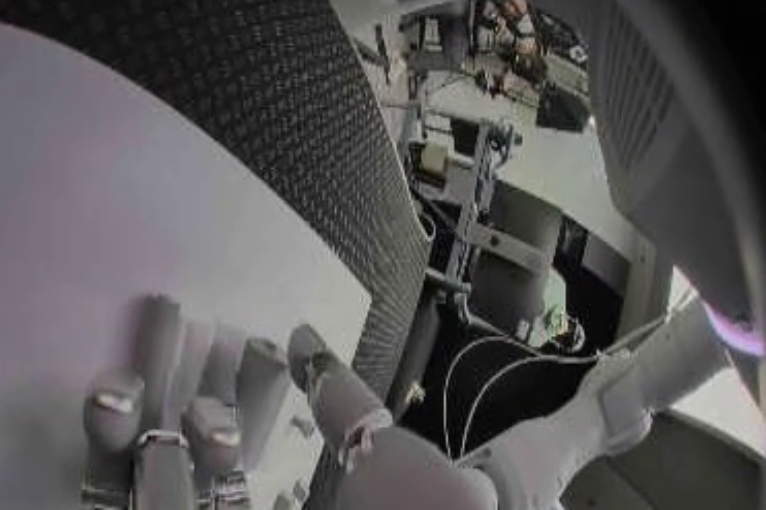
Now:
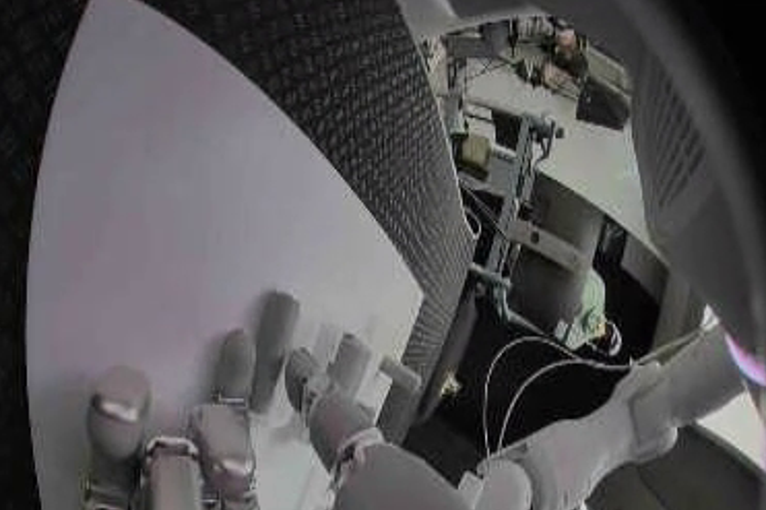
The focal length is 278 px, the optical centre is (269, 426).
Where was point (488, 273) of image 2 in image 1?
[448, 279]
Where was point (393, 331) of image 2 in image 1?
[341, 341]
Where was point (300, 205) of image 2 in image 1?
[202, 211]
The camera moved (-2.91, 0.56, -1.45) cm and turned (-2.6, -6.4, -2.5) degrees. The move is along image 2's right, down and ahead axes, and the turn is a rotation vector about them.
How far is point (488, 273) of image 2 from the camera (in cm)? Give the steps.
Match in image 1: (448, 279)
Lens distortion: too large to triangulate
Depth ≈ 85.8 cm
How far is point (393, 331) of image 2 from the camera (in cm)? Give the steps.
Match in image 1: (341, 341)
Lens distortion: too large to triangulate
Depth ≈ 28.4 cm
